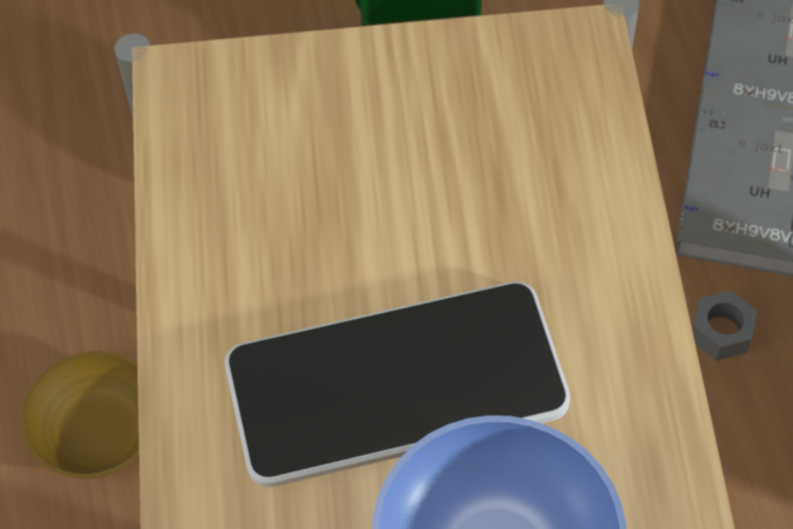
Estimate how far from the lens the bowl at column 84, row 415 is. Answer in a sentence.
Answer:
That's 1082 mm.
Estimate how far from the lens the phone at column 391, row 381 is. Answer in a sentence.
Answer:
That's 741 mm.
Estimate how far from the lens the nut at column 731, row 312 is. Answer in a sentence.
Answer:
That's 1103 mm.
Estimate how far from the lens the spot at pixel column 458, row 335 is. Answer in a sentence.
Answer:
That's 752 mm.
